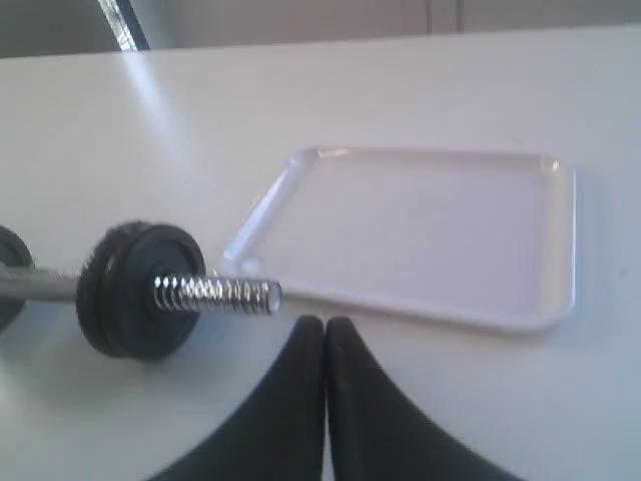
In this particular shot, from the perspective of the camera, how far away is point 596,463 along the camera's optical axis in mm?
258

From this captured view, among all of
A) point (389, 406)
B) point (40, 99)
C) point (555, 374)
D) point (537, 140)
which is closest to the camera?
point (389, 406)

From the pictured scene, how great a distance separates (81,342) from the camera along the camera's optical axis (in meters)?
0.38

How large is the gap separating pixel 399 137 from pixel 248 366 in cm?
31.6

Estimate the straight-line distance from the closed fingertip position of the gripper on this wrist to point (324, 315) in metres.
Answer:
0.24

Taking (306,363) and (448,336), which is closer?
(306,363)

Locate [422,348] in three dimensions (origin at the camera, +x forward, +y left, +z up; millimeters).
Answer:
(327, -68, -85)

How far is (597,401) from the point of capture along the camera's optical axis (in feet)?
0.93

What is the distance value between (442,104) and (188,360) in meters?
0.41

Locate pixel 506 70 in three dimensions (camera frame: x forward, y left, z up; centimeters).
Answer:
(63.9, -24.0, 19.2)

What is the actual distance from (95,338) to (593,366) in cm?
29.7

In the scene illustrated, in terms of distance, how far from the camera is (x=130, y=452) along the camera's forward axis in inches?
11.93

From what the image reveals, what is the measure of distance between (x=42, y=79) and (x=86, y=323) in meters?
0.75

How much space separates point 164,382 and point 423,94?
1.490 feet

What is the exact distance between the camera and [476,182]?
1.513 feet

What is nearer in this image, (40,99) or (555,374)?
(555,374)

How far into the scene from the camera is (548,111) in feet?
1.79

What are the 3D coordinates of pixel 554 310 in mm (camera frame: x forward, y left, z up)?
(336, -159, -61)

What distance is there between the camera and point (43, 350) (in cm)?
38.0

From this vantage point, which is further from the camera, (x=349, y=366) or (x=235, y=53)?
(x=235, y=53)

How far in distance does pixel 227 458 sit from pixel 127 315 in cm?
25.5

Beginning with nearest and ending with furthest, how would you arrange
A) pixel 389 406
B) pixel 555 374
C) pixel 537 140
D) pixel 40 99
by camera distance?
pixel 389 406, pixel 555 374, pixel 537 140, pixel 40 99

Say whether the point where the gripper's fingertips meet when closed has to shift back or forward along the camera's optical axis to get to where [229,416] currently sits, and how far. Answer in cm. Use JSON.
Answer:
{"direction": "forward", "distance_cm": 17.4}

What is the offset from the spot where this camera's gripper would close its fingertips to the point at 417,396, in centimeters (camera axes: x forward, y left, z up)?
(18.1, -6.0, -7.5)

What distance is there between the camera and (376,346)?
0.33 metres

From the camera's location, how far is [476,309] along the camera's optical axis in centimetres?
34.5

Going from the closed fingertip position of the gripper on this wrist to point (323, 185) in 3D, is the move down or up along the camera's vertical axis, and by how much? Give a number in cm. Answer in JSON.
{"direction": "up", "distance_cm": 6.6}
